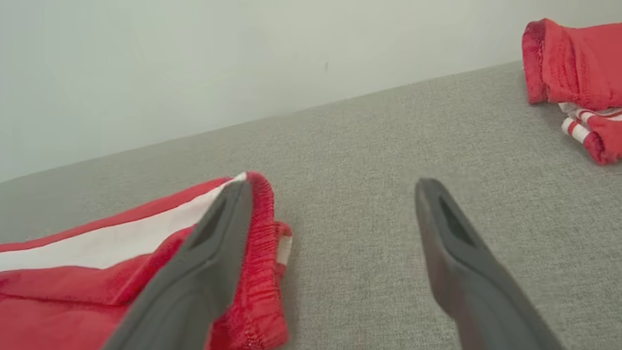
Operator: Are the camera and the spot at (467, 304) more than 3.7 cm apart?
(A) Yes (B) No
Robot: (A)
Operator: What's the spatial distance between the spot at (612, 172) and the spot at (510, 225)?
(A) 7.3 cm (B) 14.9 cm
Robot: (A)
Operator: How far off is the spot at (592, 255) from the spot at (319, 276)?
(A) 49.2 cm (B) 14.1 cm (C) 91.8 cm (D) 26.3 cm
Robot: (B)
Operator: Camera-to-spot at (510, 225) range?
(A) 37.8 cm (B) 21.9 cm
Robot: (B)
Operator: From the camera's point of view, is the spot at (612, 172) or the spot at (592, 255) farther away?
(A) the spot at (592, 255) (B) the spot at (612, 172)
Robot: (B)
